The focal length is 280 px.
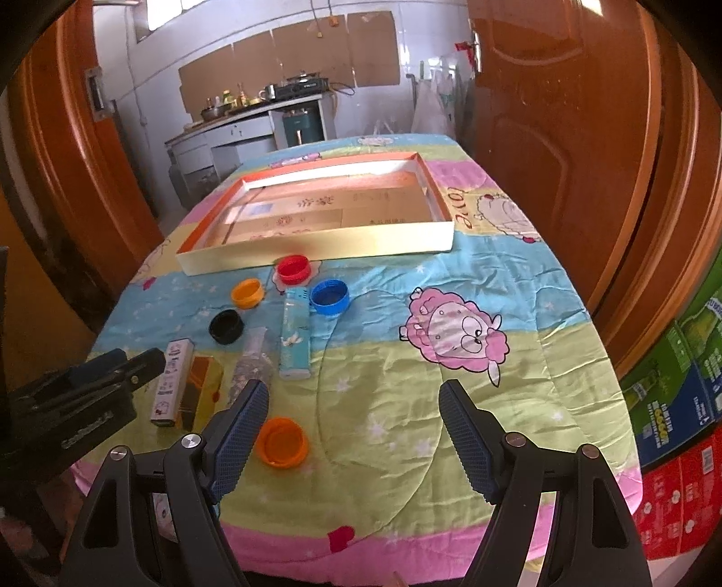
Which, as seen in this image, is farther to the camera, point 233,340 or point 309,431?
point 233,340

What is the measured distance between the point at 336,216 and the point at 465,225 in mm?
149

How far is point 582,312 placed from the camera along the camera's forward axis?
0.606 ft

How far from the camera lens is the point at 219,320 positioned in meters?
0.220

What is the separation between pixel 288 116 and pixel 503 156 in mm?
1413

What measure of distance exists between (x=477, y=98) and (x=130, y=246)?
1.175 metres

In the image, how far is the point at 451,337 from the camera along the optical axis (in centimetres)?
18.9

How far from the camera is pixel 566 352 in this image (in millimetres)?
164

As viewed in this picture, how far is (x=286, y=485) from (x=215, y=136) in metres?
2.040

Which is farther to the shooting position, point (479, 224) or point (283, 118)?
point (283, 118)

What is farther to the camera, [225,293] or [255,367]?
[225,293]

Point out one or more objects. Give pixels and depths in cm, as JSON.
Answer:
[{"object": "blue cap", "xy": [330, 297], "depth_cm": 22.6}, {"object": "light-blue lighter", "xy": [294, 337], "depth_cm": 19.6}, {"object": "patterned tablecloth", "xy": [519, 407], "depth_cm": 14.5}, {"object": "small gold box", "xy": [203, 393], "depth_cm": 17.9}, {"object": "black cap", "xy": [226, 326], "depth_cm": 21.7}, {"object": "orange cap", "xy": [247, 292], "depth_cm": 24.1}]

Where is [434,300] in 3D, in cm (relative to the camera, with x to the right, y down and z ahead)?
(6.2, -0.7, 21.4)

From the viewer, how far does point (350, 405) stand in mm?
165

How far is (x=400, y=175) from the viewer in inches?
15.06

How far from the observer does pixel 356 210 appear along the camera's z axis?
318 mm

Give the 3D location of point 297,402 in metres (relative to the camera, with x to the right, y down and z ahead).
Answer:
(-0.038, 0.060, 0.171)

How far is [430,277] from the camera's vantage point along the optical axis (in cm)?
23.2
